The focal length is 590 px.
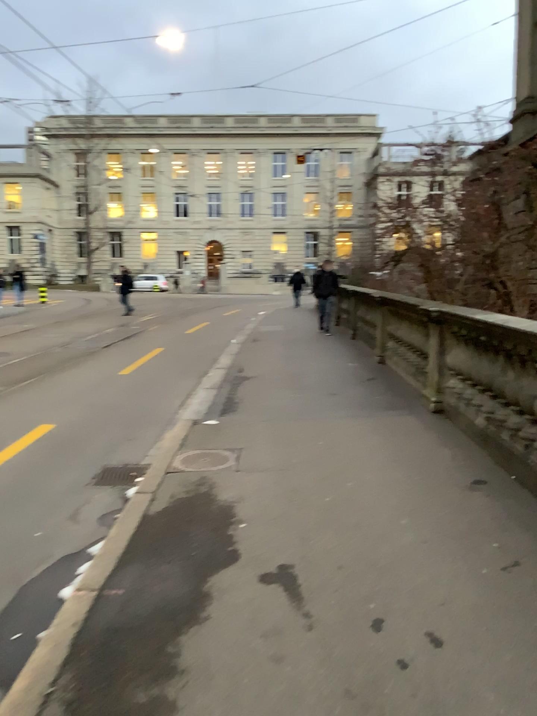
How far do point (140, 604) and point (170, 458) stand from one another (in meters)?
2.10

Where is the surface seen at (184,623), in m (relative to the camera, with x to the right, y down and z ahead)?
(-0.36, 1.17, 2.54)

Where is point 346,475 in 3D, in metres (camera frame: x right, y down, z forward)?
(0.57, 0.90, 4.26)

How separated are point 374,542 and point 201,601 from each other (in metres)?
1.04

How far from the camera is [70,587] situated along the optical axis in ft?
9.68

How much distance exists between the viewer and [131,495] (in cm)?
408

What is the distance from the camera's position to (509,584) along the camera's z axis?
9.06 feet

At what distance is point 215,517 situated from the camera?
3615mm

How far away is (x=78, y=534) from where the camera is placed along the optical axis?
3598 mm

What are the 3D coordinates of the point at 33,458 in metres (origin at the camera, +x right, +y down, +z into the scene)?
(-1.94, 0.90, 4.92)

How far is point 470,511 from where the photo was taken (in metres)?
3.58

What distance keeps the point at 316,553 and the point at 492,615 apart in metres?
0.93

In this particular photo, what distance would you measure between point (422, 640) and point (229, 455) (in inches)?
101

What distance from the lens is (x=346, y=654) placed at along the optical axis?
7.58ft

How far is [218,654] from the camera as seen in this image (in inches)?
91.9

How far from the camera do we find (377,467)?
14.5 ft
